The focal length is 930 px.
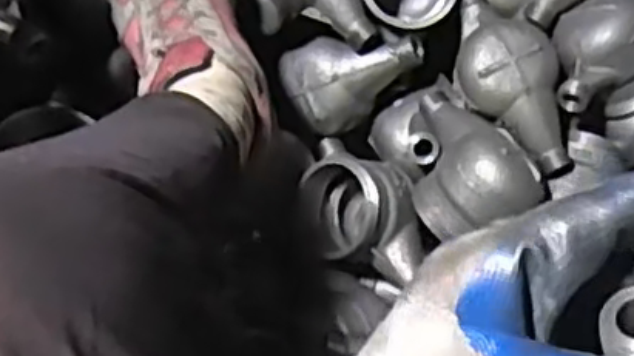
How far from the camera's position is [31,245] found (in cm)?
30.5

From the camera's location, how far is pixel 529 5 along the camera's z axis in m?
0.74

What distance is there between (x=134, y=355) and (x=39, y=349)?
29 millimetres

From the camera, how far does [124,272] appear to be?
1.044 ft

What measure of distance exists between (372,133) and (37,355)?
0.52 m

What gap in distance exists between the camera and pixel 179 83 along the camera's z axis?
62.5 centimetres

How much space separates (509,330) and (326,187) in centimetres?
49.7

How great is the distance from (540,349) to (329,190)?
0.50m

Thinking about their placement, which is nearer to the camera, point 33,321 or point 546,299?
point 546,299

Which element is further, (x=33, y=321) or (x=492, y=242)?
(x=33, y=321)

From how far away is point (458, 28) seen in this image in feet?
2.44

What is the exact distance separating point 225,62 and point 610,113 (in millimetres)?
316

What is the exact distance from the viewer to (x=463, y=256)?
267 millimetres

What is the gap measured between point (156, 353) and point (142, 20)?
0.40 m

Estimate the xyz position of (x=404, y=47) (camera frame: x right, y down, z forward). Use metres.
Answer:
(0.070, -0.104, 0.738)

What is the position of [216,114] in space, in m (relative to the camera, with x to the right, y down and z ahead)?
(-0.061, -0.039, 0.592)

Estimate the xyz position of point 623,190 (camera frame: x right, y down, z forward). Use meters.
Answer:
(0.090, 0.004, 0.266)

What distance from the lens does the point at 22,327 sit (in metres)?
0.29

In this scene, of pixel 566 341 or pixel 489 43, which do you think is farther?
pixel 489 43

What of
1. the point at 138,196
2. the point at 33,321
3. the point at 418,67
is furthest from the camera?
the point at 418,67

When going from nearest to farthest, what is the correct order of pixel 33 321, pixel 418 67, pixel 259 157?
pixel 33 321 < pixel 259 157 < pixel 418 67

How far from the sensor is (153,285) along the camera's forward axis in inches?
12.77

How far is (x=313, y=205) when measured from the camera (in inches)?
29.48
